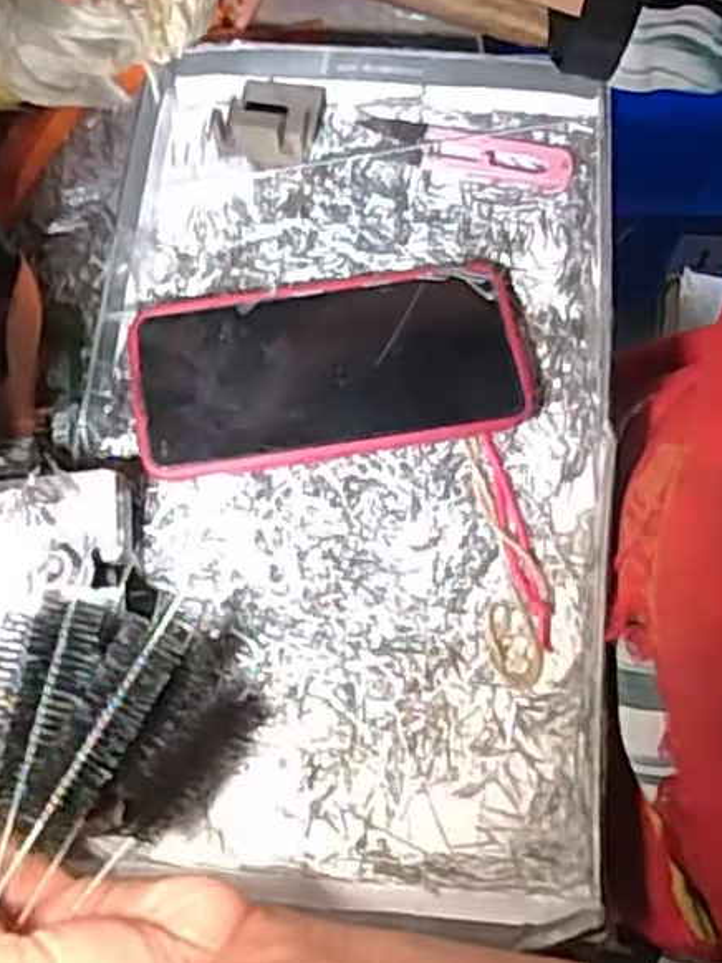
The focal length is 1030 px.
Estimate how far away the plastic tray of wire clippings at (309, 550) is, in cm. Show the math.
Opposite edges: (355, 47), (332, 910)
True span ~ 36.0 cm
Span in the image = sqrt((355 - 332)**2 + (910 - 47)**2) = 863 px
Distance from the camera = focal length * true span / span in the image = 1030 * 36.0 / 863 = 43.0 cm
